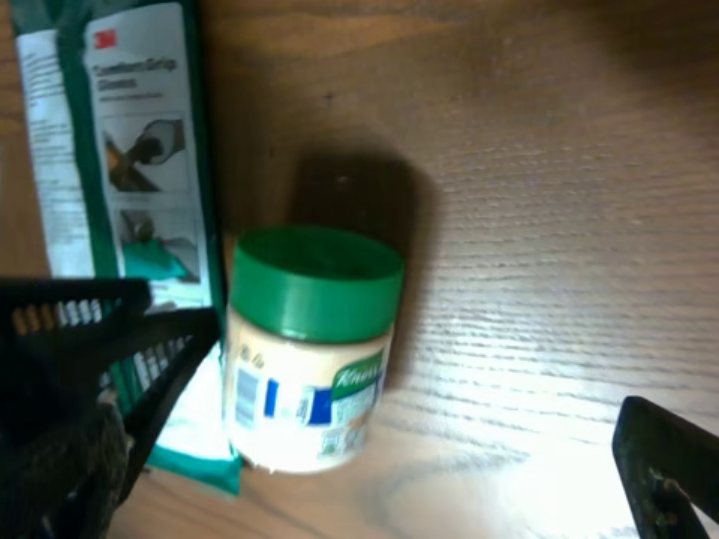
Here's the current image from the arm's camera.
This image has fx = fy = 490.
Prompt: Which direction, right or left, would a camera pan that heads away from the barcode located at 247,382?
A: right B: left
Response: A

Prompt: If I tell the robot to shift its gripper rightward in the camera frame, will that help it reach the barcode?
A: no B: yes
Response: A

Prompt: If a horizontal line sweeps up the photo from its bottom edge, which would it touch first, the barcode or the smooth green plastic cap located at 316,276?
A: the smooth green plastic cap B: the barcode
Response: B

